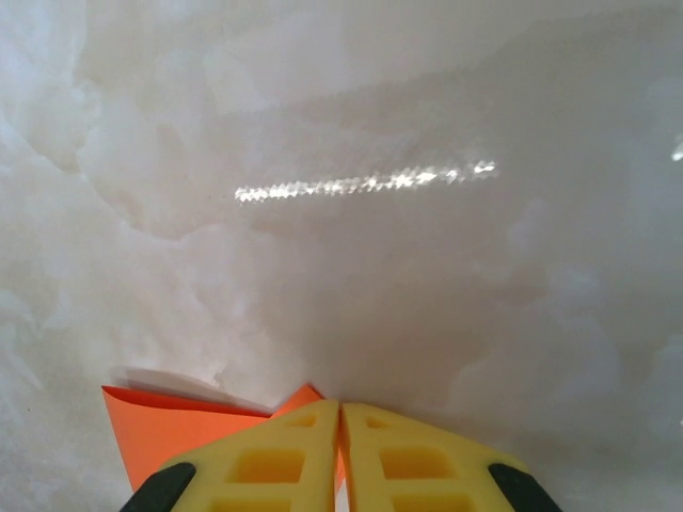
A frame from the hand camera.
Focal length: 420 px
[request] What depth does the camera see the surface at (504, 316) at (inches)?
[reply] roughly 2.7 inches
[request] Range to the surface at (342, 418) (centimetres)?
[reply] roughly 8.3 centimetres
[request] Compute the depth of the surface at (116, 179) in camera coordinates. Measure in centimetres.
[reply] roughly 9.6 centimetres
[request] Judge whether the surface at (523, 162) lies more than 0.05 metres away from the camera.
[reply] yes
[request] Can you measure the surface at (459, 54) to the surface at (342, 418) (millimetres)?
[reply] roughly 68 millimetres
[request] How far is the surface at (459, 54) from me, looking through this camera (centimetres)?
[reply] roughly 6.0 centimetres
